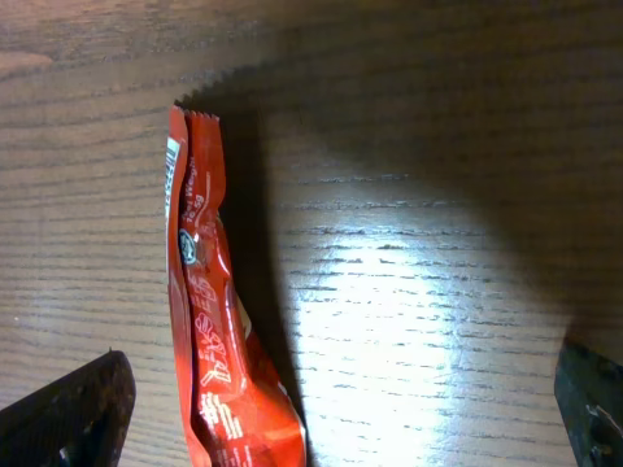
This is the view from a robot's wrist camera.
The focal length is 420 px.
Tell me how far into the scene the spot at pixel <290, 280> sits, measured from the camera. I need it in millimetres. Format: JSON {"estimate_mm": 110}
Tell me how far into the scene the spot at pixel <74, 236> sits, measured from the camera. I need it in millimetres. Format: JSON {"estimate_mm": 128}
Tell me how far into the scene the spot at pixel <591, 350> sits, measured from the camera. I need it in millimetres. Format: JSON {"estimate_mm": 87}
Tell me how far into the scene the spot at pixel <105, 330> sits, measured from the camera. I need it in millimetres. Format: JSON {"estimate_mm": 138}
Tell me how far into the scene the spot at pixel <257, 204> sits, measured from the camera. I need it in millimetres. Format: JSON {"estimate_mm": 105}
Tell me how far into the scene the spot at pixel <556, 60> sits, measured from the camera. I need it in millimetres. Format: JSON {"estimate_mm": 75}
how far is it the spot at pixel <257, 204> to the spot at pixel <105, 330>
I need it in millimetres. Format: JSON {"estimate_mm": 73}
